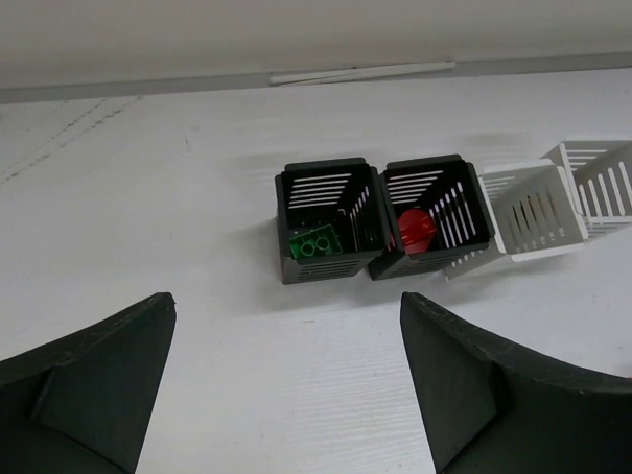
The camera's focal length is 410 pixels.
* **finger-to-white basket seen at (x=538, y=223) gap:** 34.3 cm
